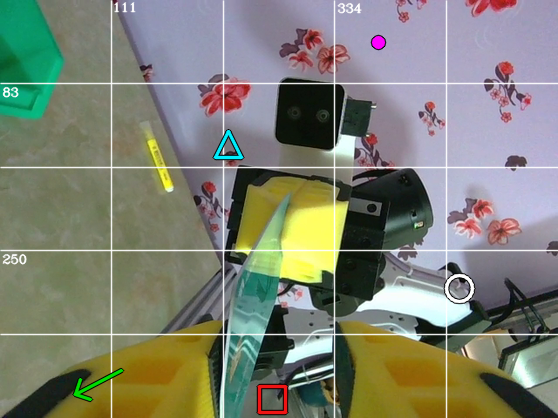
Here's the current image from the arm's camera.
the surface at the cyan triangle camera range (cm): 76.9
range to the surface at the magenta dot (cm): 70.7
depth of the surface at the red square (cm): 73.9
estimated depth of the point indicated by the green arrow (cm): 5.5
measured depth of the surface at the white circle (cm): 44.7
